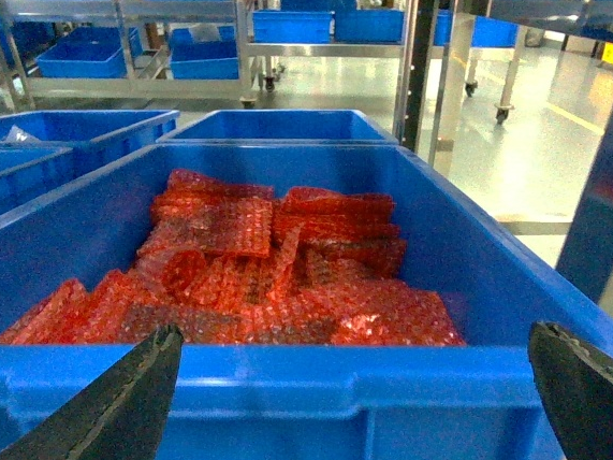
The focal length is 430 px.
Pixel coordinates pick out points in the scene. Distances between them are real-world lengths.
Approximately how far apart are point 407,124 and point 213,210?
20.20 inches

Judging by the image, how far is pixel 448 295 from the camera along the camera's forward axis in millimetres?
345

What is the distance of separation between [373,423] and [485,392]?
0.045 meters

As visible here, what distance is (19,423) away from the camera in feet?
0.521

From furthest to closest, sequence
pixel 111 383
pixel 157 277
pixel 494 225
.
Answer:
pixel 157 277, pixel 494 225, pixel 111 383

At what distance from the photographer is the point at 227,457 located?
18.0 centimetres

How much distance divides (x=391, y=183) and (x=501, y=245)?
1.065 feet

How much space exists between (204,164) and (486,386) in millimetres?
509

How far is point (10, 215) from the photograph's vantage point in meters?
0.308

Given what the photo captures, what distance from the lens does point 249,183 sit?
607mm

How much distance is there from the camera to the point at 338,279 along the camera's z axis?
42.5 cm

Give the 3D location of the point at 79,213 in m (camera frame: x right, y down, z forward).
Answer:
(-0.198, -0.014, 0.381)

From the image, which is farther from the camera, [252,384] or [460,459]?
[460,459]

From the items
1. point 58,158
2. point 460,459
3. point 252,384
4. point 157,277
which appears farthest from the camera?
point 58,158

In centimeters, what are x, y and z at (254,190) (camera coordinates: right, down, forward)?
(-6.7, -5.0, 56.5)

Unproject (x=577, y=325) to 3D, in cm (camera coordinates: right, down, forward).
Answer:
(11.7, 4.1, 18.3)

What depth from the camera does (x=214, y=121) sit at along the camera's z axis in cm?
94.6

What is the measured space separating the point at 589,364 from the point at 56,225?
366mm

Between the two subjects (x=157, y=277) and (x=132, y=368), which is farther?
(x=157, y=277)

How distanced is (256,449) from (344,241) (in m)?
0.334

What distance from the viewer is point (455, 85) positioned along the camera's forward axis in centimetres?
81.6

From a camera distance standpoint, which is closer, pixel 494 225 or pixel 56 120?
pixel 494 225

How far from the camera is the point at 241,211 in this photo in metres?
0.504
